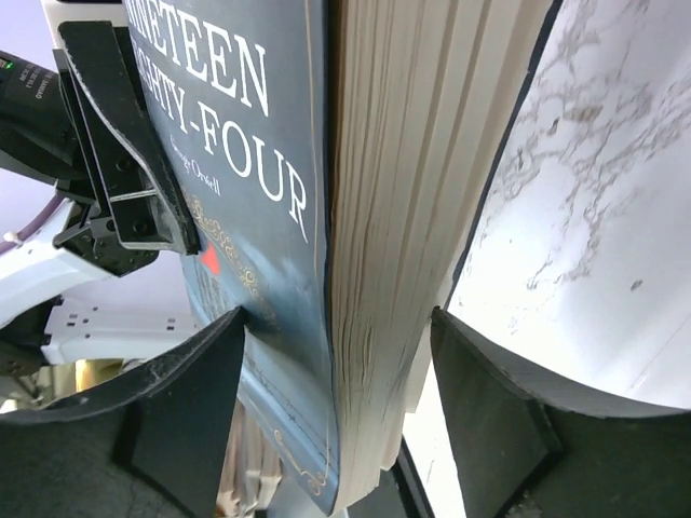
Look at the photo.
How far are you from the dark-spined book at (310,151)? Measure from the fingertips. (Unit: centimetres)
8.0 cm.
